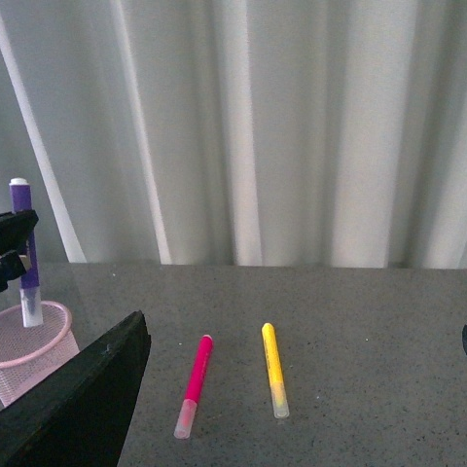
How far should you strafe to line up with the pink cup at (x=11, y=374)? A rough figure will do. 230 millimetres to the left
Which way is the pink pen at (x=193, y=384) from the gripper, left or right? left
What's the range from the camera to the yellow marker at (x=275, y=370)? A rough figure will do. 441 millimetres
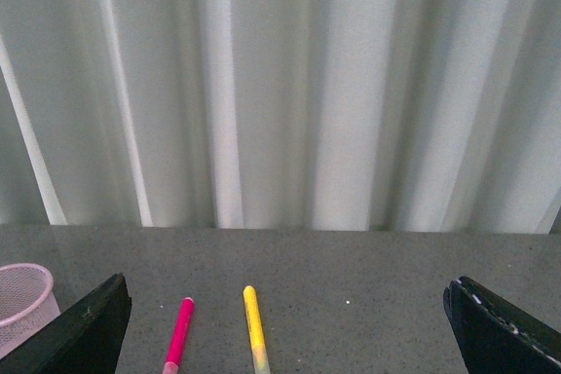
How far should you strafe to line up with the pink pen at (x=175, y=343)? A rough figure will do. 92 millimetres to the left
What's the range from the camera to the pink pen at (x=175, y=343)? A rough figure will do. 432 millimetres
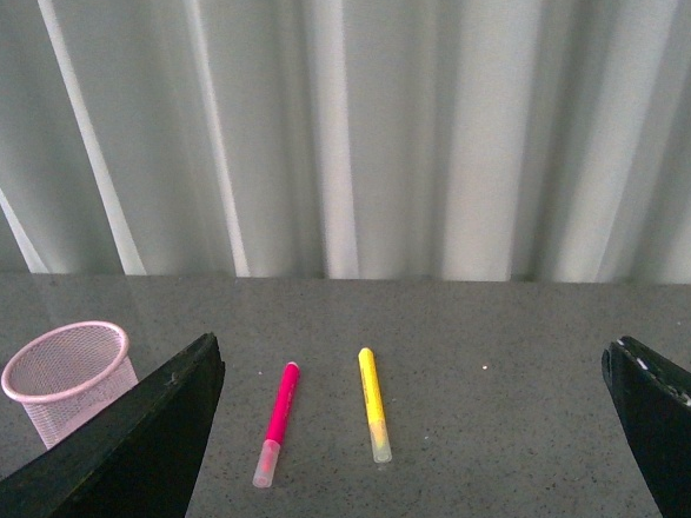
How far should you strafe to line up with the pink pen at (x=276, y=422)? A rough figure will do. 93 millimetres to the left
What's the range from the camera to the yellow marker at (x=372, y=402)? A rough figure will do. 445 millimetres
